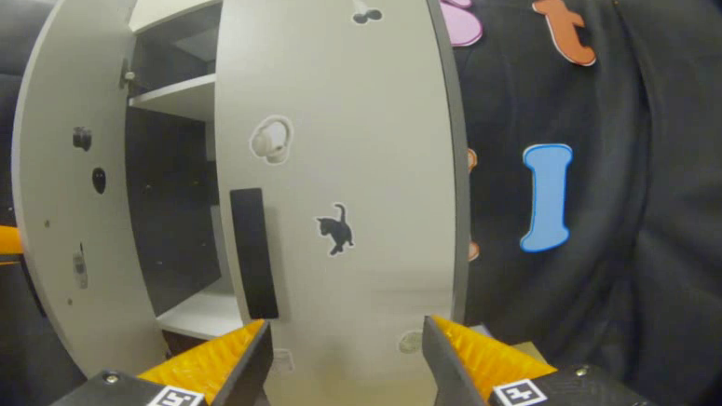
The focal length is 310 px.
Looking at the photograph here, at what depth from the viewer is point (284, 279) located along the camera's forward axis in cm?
33.8

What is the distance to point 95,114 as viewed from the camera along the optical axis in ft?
0.982

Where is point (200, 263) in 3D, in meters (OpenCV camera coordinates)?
(-0.371, 0.161, 0.615)

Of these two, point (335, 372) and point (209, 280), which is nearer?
point (335, 372)

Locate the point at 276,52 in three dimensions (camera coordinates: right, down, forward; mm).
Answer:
(-98, -203, 305)

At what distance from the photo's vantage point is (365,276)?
13.29 inches

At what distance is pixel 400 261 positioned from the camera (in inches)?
13.18

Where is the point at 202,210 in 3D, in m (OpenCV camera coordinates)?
(-0.378, 0.022, 0.647)

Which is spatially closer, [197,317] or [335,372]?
[335,372]

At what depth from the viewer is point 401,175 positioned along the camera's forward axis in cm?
32.2

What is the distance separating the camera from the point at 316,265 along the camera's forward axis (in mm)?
336

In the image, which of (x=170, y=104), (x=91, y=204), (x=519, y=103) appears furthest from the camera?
(x=519, y=103)

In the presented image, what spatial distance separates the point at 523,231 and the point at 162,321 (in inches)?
31.93

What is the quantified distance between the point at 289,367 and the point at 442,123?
41.4cm

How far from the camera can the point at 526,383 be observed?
0.069m

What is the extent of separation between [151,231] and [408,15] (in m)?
0.572

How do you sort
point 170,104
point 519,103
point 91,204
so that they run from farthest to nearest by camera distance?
point 519,103 > point 170,104 > point 91,204

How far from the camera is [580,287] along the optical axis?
661 mm

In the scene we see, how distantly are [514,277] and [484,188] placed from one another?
0.279 meters

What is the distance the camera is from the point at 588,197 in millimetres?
614

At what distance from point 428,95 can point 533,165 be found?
461mm

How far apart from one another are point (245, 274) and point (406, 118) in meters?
0.273

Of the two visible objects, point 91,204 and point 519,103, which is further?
point 519,103
